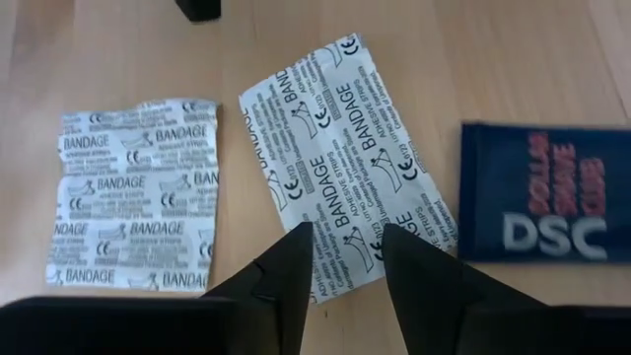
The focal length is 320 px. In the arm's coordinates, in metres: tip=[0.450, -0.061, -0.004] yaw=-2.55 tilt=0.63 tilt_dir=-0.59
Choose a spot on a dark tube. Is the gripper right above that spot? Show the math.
Dark tube: at (547, 192)
Spot straight below the gripper: (350, 236)
Error right in the image ≈ 0.061 m
Error up in the image ≈ 0.011 m
Image right, in the arm's axes = (cos(yaw), sin(yaw)) = (cos(-2.55), sin(-2.55)) = (-0.830, -0.558)
Image up, in the arm's axes = (-sin(yaw), cos(yaw)) = (0.558, -0.830)
Move = error right * image right + error up * image up = 0.061 * (-0.830, -0.558) + 0.011 * (0.558, -0.830) = (-0.044, -0.043) m
Target = tip + move = (0.450, -0.061) + (-0.044, -0.043) = (0.406, -0.104) m
Distance to move = sqrt((-0.044)^2 + (-0.043)^2) = 0.062 m
Lined up (within 0.02 m)? 0.062 >= 0.02, so no
